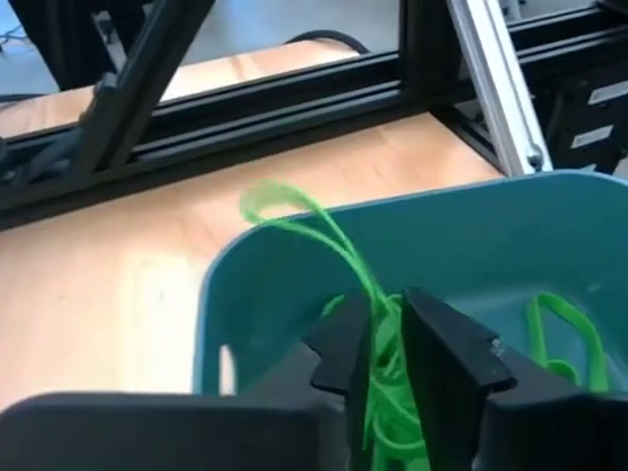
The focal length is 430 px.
- black frame rail pixel: column 266, row 105
- the spot at pixel column 589, row 234 depth estimate: 16.3 cm
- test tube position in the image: not in frame
